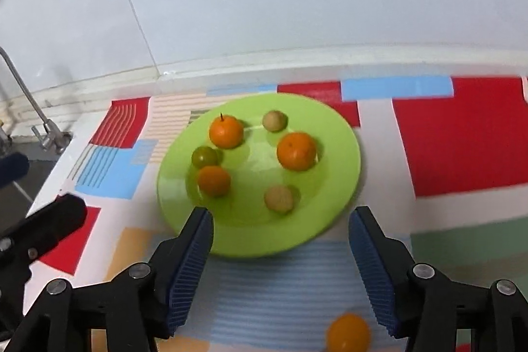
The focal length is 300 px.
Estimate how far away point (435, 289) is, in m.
0.06
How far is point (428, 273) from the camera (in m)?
0.07
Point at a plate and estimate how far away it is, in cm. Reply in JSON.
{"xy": [247, 231], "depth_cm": 25.8}
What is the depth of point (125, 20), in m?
0.37
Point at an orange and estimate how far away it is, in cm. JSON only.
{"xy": [296, 149], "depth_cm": 28.7}
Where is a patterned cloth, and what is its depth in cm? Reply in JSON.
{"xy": [477, 171], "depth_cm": 26.9}
